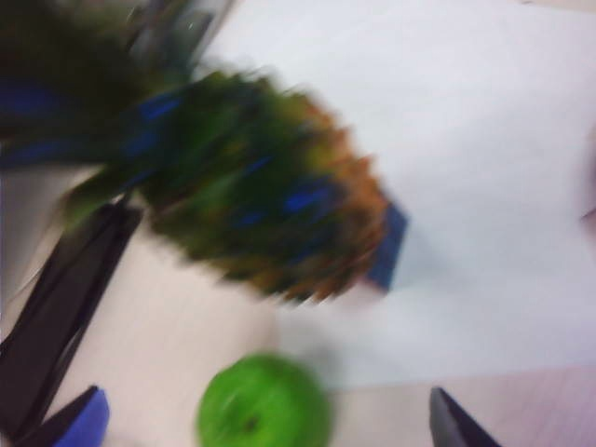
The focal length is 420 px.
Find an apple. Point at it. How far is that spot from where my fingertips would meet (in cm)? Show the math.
Where the fingertips would meet: at (264, 394), depth ≈ 9.5 cm
Apple: at (264, 404), depth ≈ 23.4 cm
Forward = object depth - fingertip depth = 23.4 - 9.5 = 13.9 cm
Right of the fingertips ≈ -1.3 cm
Down from the fingertips ≈ 6.2 cm
Straight-line distance = √(forward² + right² + down²) = √(13.9² + (-1.3)² + 6.2²) = 15.3 cm
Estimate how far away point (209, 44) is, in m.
0.472
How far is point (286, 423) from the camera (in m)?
0.229
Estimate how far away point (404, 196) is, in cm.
30.5
